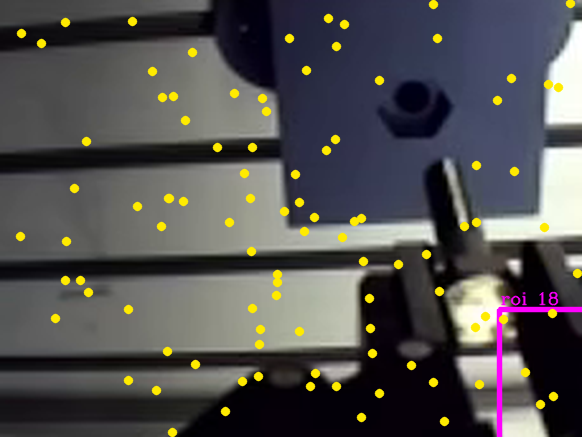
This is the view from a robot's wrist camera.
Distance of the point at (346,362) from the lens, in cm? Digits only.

41.0

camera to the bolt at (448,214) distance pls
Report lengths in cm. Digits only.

19.1

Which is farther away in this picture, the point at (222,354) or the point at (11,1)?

point at (222,354)

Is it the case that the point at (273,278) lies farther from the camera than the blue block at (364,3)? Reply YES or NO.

YES

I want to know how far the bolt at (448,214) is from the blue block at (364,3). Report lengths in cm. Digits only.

8.0

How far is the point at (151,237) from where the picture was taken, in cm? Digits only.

37.4

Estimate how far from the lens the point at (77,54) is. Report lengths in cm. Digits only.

33.3

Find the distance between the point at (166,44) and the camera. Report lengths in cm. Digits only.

33.0

